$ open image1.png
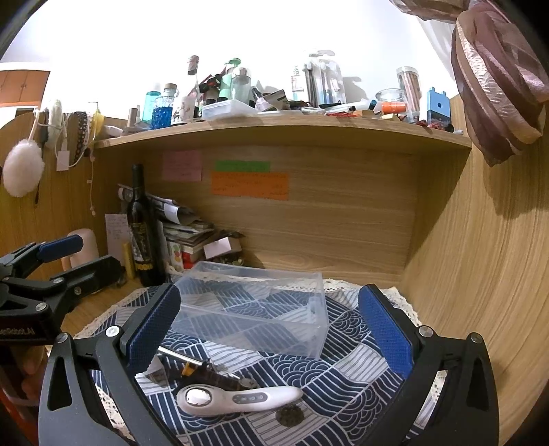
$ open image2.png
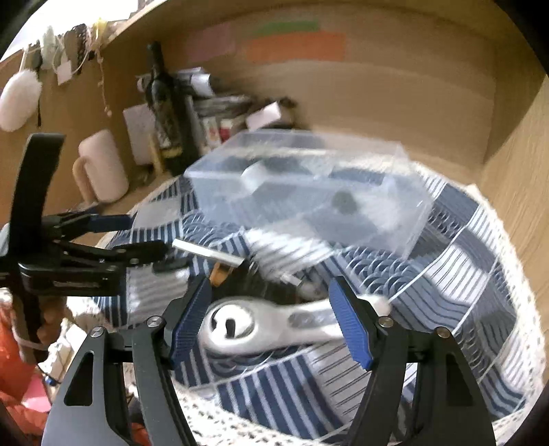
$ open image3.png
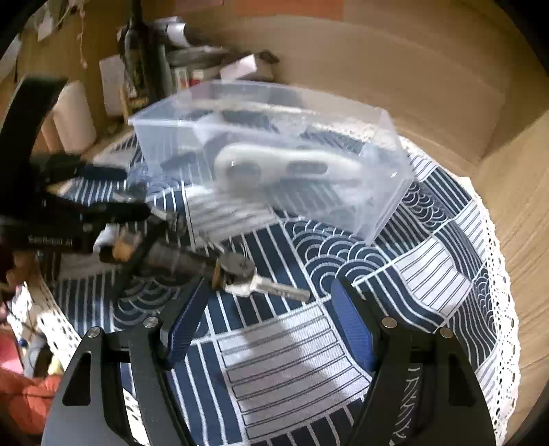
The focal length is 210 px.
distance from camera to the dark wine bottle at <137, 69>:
22.6 cm
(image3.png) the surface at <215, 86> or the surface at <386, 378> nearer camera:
the surface at <386, 378>
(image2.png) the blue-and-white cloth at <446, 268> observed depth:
17.1 cm
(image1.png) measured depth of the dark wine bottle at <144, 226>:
41.0 cm
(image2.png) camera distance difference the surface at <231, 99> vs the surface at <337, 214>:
14.4 cm
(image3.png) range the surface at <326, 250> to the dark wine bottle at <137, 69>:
39.4 cm
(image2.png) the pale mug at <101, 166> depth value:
31.3 cm
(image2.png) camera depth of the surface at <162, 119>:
31.3 cm
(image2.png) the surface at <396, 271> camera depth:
18.3 cm
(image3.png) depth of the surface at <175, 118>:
22.1 cm
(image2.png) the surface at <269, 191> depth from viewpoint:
20.1 cm
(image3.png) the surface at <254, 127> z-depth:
29.3 cm
